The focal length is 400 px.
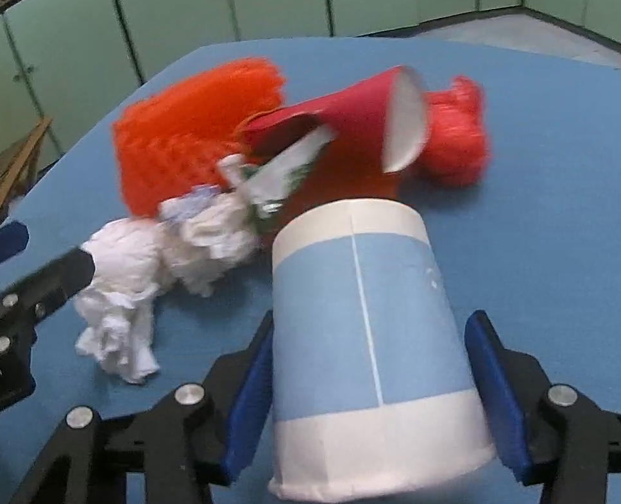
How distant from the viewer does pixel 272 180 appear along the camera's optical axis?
17.8 centimetres

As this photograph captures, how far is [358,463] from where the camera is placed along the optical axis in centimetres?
7.1

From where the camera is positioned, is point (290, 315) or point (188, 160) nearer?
point (290, 315)

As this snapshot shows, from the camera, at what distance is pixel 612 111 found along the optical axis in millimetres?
249

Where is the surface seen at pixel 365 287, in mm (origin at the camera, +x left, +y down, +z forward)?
(-13, 8, 93)

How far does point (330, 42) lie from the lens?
43.3 centimetres

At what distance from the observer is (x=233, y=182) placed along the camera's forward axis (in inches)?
7.03

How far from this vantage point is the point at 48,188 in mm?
336

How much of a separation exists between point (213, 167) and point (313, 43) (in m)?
0.332

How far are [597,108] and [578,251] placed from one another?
17.7 centimetres

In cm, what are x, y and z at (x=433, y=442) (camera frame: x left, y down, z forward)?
(-2.4, 4.0, 7.2)

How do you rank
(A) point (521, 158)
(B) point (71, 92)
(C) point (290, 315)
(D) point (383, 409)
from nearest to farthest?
(D) point (383, 409)
(C) point (290, 315)
(A) point (521, 158)
(B) point (71, 92)

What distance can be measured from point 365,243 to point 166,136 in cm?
13.1

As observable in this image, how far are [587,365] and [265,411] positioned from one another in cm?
14.0

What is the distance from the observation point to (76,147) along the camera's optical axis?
0.383 metres

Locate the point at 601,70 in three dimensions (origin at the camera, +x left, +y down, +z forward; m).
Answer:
(-0.301, -0.192, 0.300)

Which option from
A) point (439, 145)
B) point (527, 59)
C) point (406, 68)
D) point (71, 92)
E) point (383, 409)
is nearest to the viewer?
point (383, 409)

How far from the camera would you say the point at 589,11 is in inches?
56.07

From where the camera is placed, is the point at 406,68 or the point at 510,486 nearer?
the point at 510,486

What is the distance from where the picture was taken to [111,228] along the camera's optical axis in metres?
0.194

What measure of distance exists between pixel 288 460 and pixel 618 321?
167mm

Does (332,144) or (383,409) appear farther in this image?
(332,144)

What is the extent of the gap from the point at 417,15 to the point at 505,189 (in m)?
1.872
